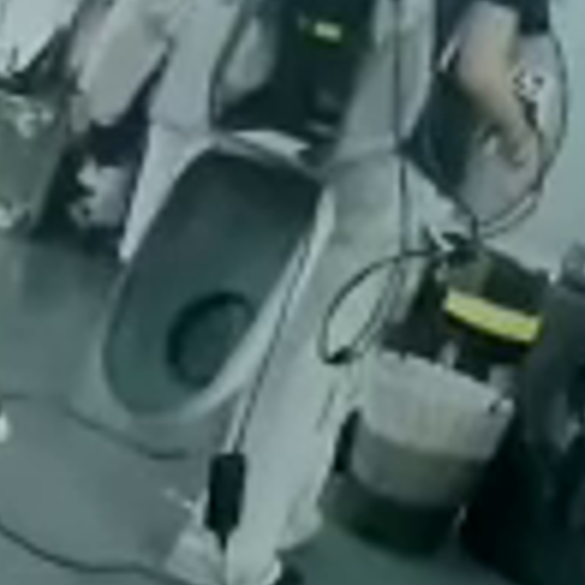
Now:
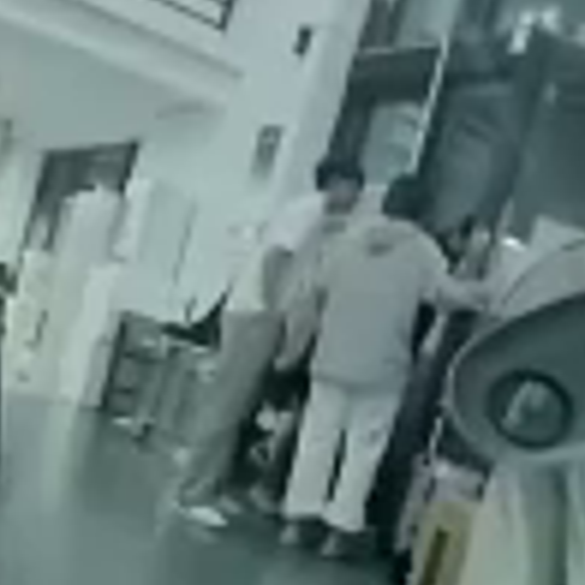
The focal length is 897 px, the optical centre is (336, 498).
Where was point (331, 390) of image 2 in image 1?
[168, 141]
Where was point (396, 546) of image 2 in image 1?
[202, 294]
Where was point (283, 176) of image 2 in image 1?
out of view
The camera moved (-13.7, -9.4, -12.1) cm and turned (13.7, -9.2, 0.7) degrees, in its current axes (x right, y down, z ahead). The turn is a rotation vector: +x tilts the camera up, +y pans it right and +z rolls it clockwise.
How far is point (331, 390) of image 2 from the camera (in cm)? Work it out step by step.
In image 1: (168, 141)
Lens distortion: too large to triangulate
Depth by eye ≈ 375.8 cm
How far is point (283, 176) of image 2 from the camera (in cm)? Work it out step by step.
In image 1: out of view, so can't triangulate
Depth by eye ≈ 528.7 cm
